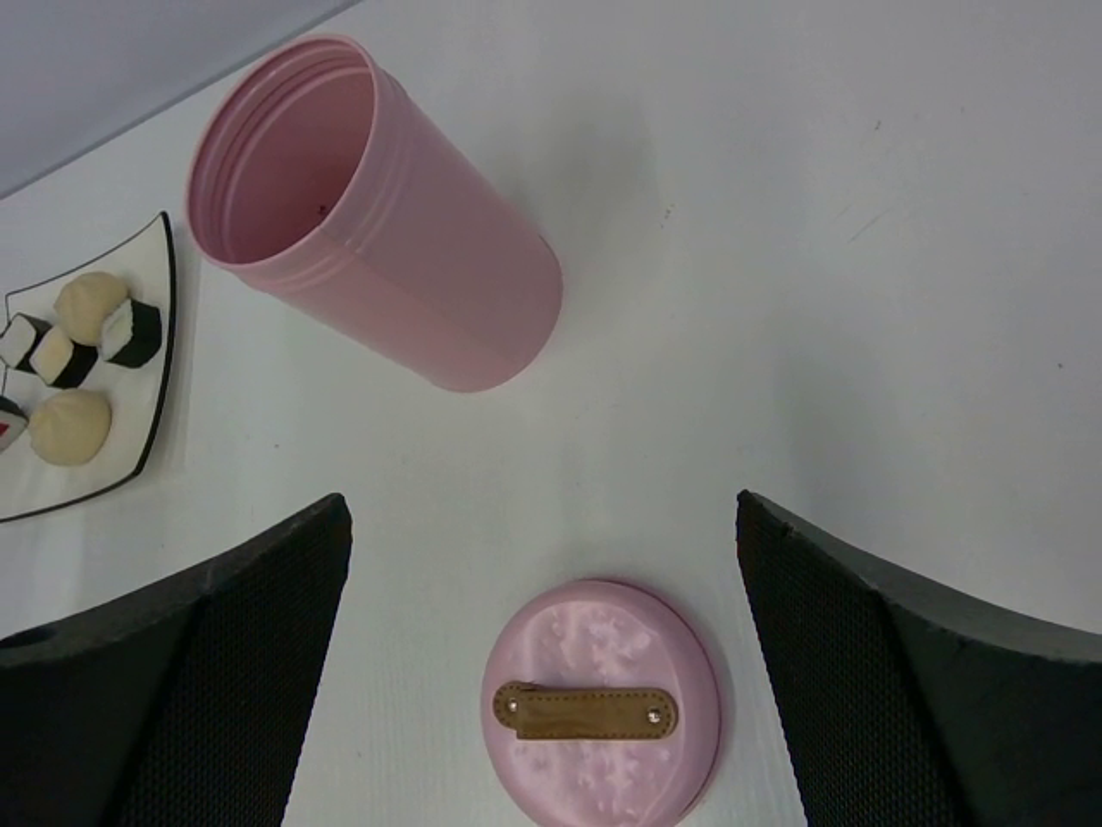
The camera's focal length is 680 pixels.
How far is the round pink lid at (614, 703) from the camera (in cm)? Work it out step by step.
Actual size ≈ 10.3 cm
Edges: (482, 703), (718, 703)
Apparent size = 718 - 482 = 236 px
Depth = focal length · actual size / apparent size = 680 · 10.3 / 236 = 29.7 cm
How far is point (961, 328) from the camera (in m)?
0.279
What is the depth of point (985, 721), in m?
0.065
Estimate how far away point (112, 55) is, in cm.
59.1
